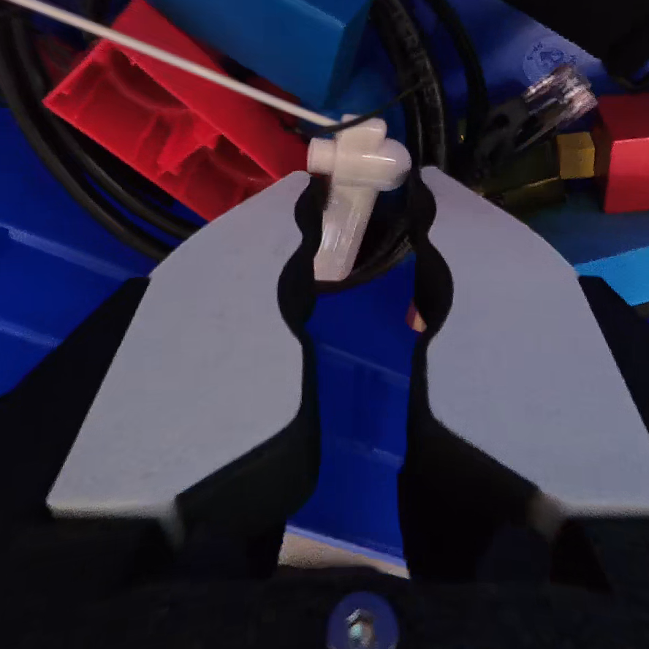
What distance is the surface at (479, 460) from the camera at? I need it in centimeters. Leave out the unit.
6.9
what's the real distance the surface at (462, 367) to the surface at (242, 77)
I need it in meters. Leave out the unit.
0.100
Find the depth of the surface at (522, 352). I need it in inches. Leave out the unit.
3.2
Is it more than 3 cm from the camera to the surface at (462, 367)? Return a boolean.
true
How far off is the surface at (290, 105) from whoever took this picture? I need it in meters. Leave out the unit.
0.130
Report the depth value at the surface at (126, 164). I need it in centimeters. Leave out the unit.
16.4
